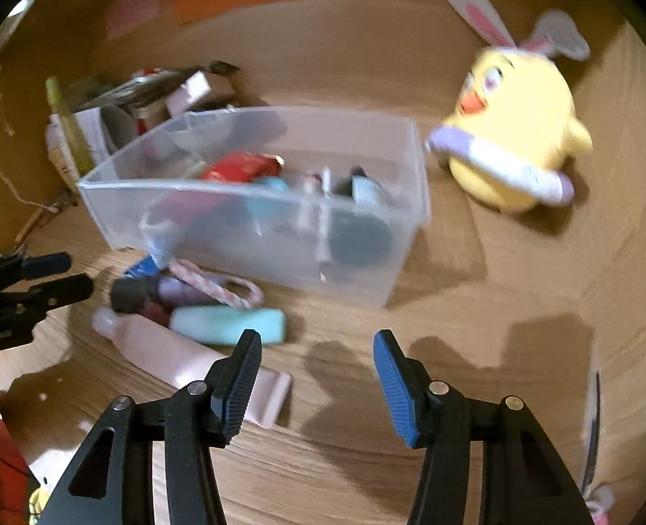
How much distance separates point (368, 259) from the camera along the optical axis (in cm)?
13.4

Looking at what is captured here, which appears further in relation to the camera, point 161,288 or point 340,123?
point 340,123

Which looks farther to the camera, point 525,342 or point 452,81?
point 452,81

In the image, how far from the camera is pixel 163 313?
144 mm

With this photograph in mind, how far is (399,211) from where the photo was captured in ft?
0.36

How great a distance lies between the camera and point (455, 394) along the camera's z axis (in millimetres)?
69

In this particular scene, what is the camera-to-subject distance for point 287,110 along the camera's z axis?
0.23 metres

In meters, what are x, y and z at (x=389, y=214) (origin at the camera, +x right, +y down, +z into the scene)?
(0.028, -0.020, 0.108)

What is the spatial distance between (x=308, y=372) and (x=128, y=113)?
0.38 meters

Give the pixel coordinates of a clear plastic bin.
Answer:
[251,209]

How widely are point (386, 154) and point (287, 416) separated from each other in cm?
23.4

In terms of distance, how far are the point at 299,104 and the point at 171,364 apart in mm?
349

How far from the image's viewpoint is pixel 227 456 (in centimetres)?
10.3

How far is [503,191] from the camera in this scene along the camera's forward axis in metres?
0.19

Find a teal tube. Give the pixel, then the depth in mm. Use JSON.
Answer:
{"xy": [230, 326], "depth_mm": 142}

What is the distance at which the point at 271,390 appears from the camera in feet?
0.41

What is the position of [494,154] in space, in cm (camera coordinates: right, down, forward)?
(13.3, -8.4, 16.4)

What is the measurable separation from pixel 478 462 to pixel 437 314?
9.9cm
